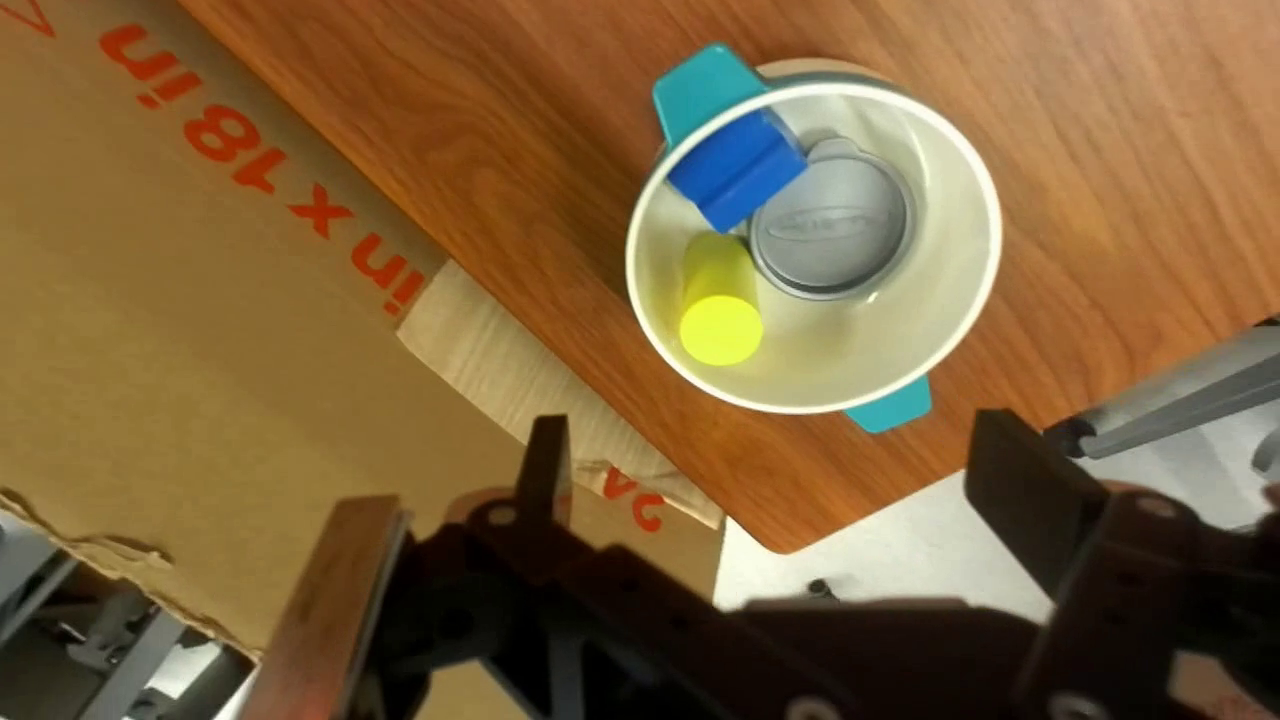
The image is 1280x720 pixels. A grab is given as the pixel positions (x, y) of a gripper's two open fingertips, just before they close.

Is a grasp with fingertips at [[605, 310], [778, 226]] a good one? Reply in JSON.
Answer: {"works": true}

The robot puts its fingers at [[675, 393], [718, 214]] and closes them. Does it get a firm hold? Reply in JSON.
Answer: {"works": true}

